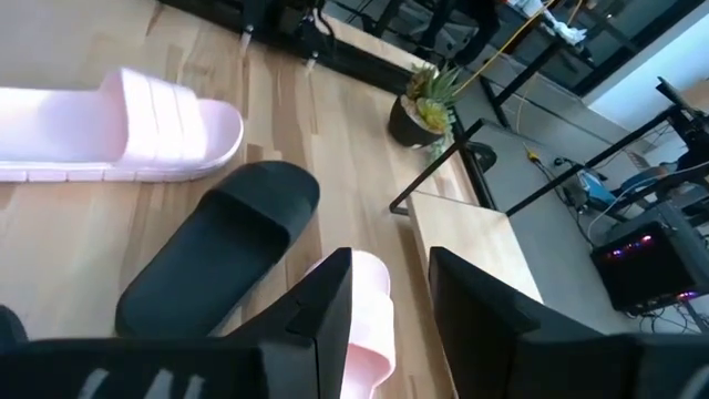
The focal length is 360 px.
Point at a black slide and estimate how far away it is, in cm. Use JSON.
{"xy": [233, 239], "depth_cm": 33.0}
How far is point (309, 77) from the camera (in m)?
0.581
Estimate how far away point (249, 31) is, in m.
0.529
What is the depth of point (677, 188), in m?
2.801
